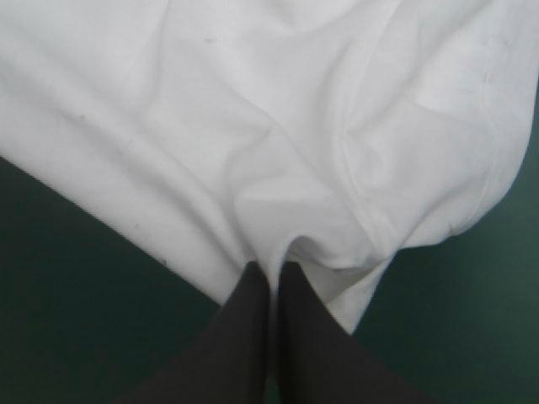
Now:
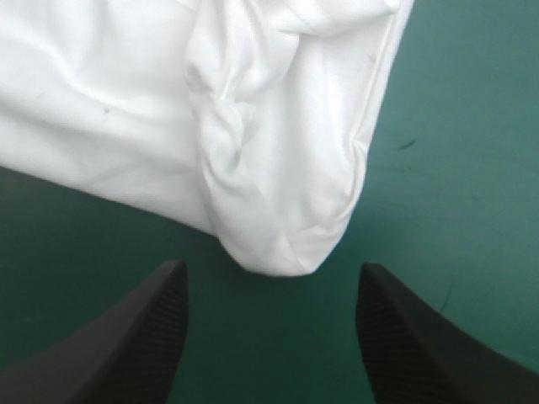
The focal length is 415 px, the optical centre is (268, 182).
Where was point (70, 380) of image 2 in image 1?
on the gripper
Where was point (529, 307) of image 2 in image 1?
out of view
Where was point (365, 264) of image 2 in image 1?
on the gripper
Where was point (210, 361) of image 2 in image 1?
out of view
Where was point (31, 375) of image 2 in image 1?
on the gripper
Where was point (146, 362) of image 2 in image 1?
on the gripper
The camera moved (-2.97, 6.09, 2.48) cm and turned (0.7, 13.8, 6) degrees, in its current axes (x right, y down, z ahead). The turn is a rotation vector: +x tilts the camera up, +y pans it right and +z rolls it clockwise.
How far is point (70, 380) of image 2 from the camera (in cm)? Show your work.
In image 1: it moves with the camera, so can't triangulate
Estimated depth ≈ 6.4 cm
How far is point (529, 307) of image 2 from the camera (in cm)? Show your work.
In image 1: out of view, so can't triangulate
Estimated depth ≈ 17.4 cm
